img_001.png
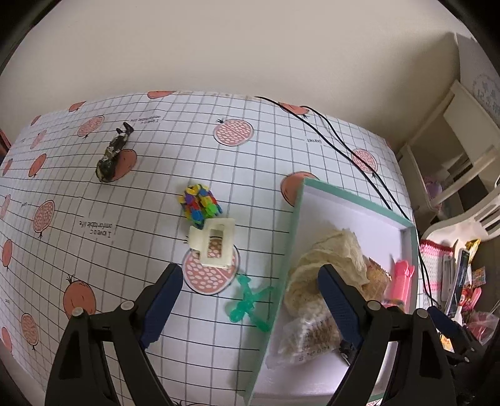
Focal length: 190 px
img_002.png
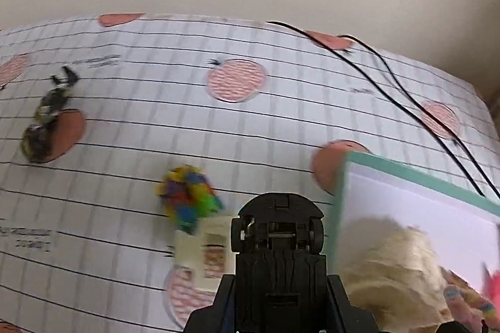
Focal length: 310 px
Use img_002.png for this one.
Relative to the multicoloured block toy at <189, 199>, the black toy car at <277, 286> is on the right in the image.
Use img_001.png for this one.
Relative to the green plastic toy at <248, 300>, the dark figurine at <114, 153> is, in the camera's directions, 7.9 in left, 7.3 in up and 1.1 in forward.
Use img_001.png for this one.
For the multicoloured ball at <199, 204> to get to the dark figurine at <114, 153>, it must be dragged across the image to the left.
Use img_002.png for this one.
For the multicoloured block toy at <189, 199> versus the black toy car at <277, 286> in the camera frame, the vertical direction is up.
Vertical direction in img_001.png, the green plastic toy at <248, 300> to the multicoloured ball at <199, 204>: up.
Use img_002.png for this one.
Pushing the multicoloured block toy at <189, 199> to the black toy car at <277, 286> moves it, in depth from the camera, closer
